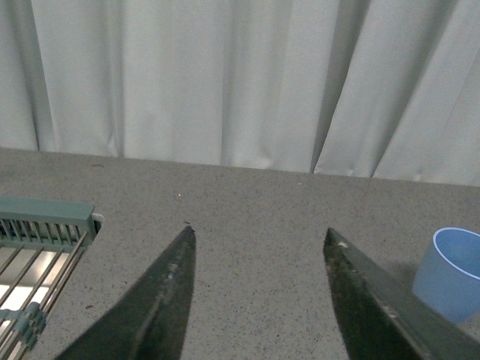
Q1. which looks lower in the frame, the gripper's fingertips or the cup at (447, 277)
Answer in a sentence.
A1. In the frame, the cup at (447, 277) appears lower than the gripper's fingertips.

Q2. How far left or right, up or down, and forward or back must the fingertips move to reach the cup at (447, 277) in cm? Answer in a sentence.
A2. Seen from the gripper's frame, the fingertips reach the cup at (447, 277) by moving 22.9 centimeters right, 19.8 centimeters down and 15.8 centimeters forward.

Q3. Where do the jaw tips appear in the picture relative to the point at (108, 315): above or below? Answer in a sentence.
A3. The jaw tips appear above the point at (108, 315) in the picture.

